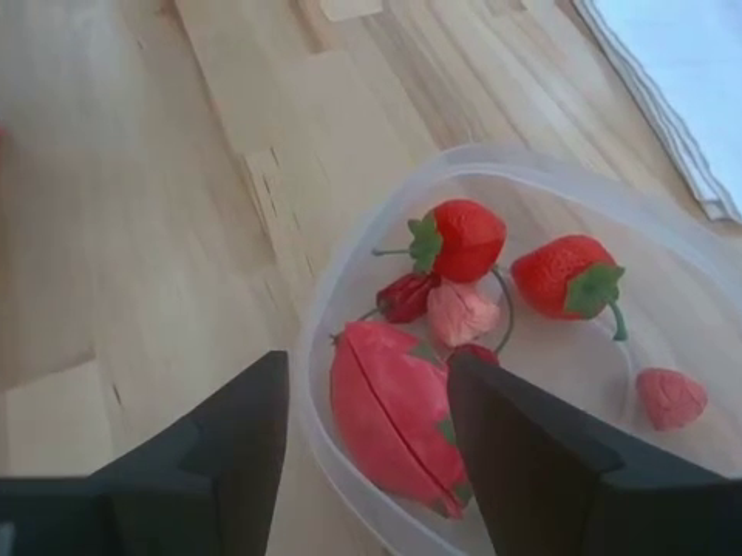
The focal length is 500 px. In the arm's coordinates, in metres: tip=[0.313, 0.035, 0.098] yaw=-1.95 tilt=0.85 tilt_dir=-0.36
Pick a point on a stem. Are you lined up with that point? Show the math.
Stem: at (622, 339)
Going straight down, the gripper lands at: (363, 428)
Offset right in the image ≈ 0.125 m
Offset up in the image ≈ 0.051 m
Image right, in the arm's axes = (cos(yaw), sin(yaw)) = (cos(-1.95), sin(-1.95)) = (-0.370, -0.929)
Image up, in the arm's axes = (-sin(yaw), cos(yaw)) = (0.929, -0.370)
Move = offset right × image right + offset up × image up = 0.125 × (-0.370, -0.929) + 0.051 × (0.929, -0.370) = (0.001, -0.135) m
Goal = tip + move = (0.313, 0.035) + (0.001, -0.135) = (0.314, -0.100) m
Distance to move = √(0.001² + (-0.135)²) = 0.135 m
Lined up (within 0.02 m)? 0.135 ≥ 0.02, so no
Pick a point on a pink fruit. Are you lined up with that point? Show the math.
Pink fruit: at (670, 393)
Going straight down, the gripper lands at: (363, 428)
Offset right in the image ≈ 0.127 m
Offset up in the image ≈ 0.019 m
Image right, in the arm's axes = (cos(yaw), sin(yaw)) = (cos(-1.95), sin(-1.95)) = (-0.370, -0.929)
Image up, in the arm's axes = (-sin(yaw), cos(yaw)) = (0.929, -0.370)
Move = offset right × image right + offset up × image up = 0.127 × (-0.370, -0.929) + 0.019 × (0.929, -0.370) = (-0.029, -0.125) m
Goal = tip + move = (0.313, 0.035) + (-0.029, -0.125) = (0.284, -0.090) m
Distance to move = √((-0.029)² + (-0.125)²) = 0.128 m
Lined up (within 0.02 m)? 0.128 ≥ 0.02, so no
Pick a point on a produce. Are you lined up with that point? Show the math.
Produce: at (568, 275)
Going straight down, the gripper lands at: (363, 428)
Offset right in the image ≈ 0.088 m
Offset up in the image ≈ 0.064 m
Image right, in the arm's axes = (cos(yaw), sin(yaw)) = (cos(-1.95), sin(-1.95)) = (-0.370, -0.929)
Image up, in the arm's axes = (-sin(yaw), cos(yaw)) = (0.929, -0.370)
Move = offset right × image right + offset up × image up = 0.088 × (-0.370, -0.929) + 0.064 × (0.929, -0.370) = (0.027, -0.105) m
Goal = tip + move = (0.313, 0.035) + (0.027, -0.105) = (0.340, -0.070) m
Distance to move = √(0.027² + (-0.105)²) = 0.108 m
Lined up (within 0.02 m)? 0.108 ≥ 0.02, so no
